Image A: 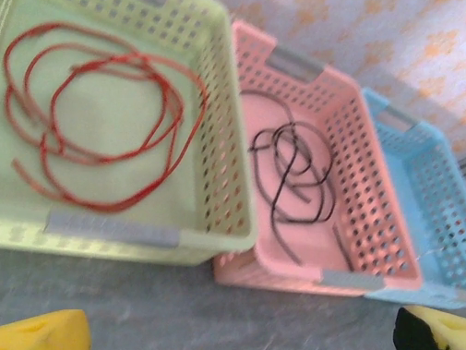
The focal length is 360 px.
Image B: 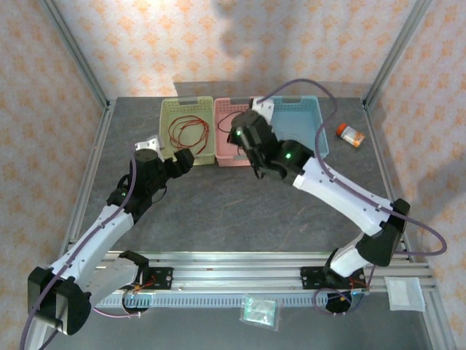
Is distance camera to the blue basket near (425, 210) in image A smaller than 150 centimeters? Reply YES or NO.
YES
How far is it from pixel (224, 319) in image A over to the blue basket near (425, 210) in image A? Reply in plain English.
The blue basket near (425, 210) in image A lies at a distance from pixel (224, 319) in image A of about 43.2 centimeters.
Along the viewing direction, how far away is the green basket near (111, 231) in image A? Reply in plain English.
The photo places the green basket near (111, 231) in image A at a depth of 21.3 centimeters.
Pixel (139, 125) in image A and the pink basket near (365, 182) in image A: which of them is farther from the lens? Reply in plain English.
Comparing how far pixel (139, 125) in image A and the pink basket near (365, 182) in image A are from the camera, the farther is the pink basket near (365, 182) in image A.
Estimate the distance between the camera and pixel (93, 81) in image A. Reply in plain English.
Pixel (93, 81) in image A appears at a camera distance of 36.5 centimeters.
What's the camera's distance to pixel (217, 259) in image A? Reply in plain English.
Pixel (217, 259) in image A has a depth from the camera of 32.5 centimeters.
